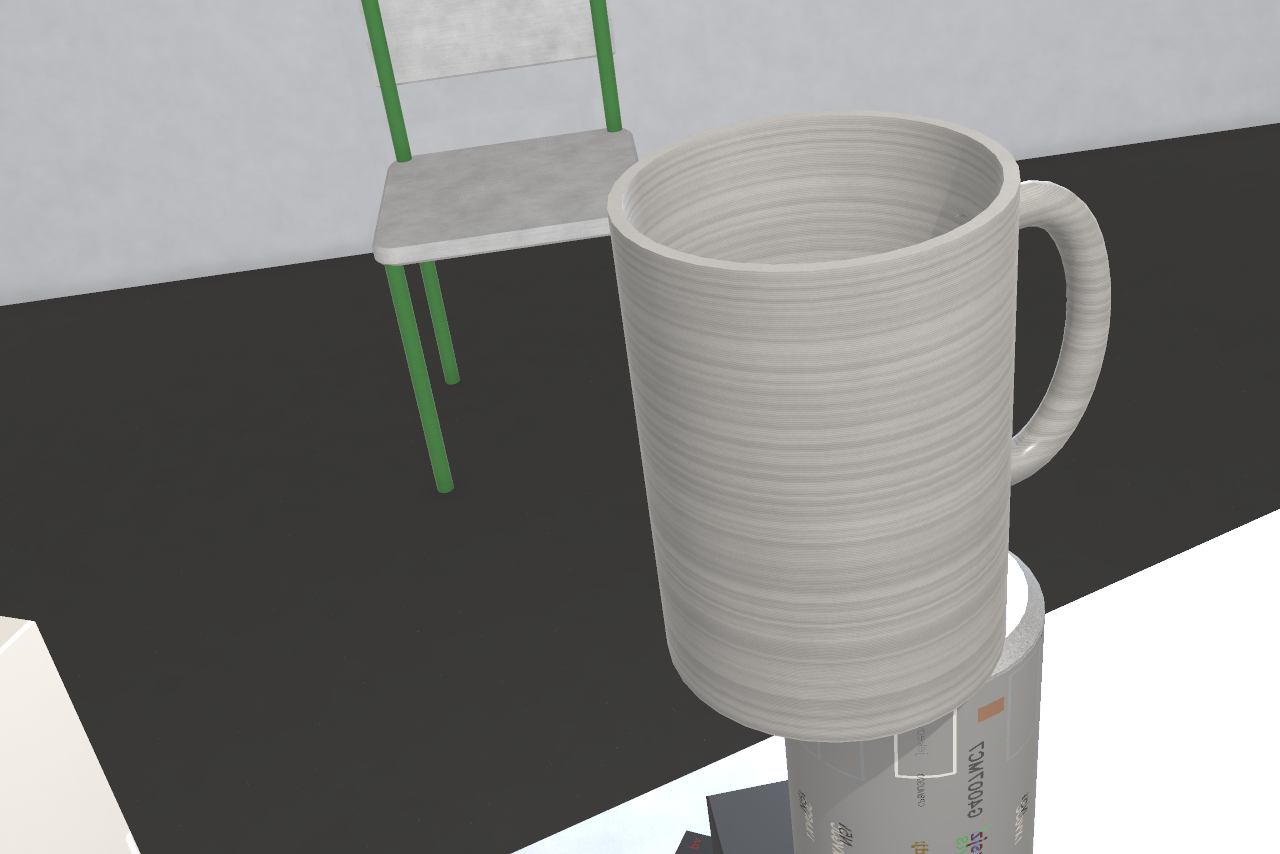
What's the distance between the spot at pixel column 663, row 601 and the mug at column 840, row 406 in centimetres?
8

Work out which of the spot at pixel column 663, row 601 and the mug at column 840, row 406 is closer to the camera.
mug at column 840, row 406

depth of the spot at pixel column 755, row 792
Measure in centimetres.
49

